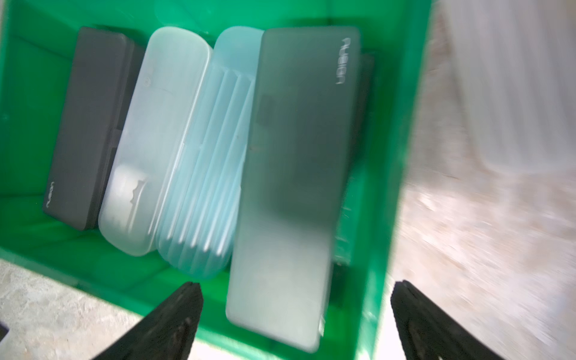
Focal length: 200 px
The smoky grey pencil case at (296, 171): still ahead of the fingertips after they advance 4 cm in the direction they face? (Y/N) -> Y.
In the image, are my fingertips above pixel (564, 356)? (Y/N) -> Y.
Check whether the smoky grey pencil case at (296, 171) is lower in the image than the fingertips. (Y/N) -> N.
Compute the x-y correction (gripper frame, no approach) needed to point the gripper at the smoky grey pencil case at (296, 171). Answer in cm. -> In the tool frame, pointing the fingers straight at the smoky grey pencil case at (296, 171) calls for a shift of 0.3 cm to the right and 3.0 cm up.
